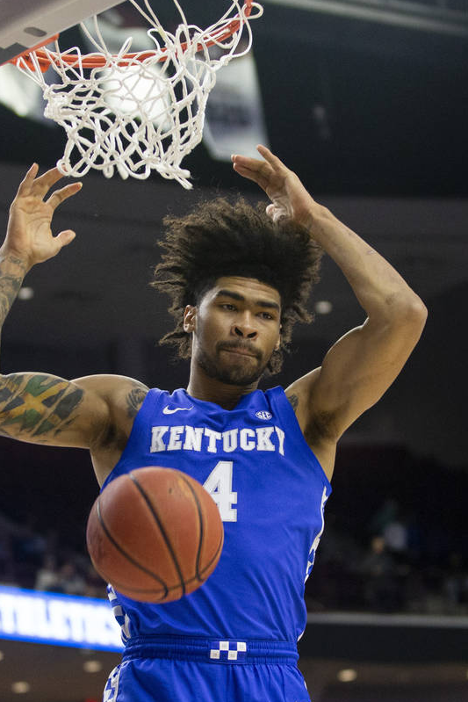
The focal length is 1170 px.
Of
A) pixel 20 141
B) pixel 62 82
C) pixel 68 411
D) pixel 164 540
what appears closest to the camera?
pixel 164 540

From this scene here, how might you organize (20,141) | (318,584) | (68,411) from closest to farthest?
1. (68,411)
2. (20,141)
3. (318,584)

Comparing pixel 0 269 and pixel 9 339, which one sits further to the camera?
pixel 9 339

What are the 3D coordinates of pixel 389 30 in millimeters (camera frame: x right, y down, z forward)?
(1945, -4011, 14688)

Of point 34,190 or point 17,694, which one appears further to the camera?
point 17,694

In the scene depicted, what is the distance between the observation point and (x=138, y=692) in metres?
2.71

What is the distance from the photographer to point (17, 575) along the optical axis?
1438cm

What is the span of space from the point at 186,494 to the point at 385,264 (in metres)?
0.93

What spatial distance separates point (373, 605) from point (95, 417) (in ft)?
47.6

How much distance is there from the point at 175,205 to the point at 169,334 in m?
12.0

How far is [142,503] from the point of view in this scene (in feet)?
8.35

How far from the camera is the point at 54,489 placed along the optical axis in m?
18.6

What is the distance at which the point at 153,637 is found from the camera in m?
2.77

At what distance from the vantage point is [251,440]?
9.77 feet

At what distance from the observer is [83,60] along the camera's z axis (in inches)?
160

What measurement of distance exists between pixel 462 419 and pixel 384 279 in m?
16.8

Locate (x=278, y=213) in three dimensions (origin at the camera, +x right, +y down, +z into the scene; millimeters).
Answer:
(127, -388, 3313)

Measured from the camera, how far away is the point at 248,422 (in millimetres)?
3040

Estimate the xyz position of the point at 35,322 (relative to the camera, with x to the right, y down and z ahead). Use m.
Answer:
(-3.20, -0.45, 18.78)

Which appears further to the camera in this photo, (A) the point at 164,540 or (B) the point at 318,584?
(B) the point at 318,584

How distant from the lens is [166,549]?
250 cm

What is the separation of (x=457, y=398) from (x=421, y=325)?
661 inches

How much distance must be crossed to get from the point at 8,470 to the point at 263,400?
614 inches
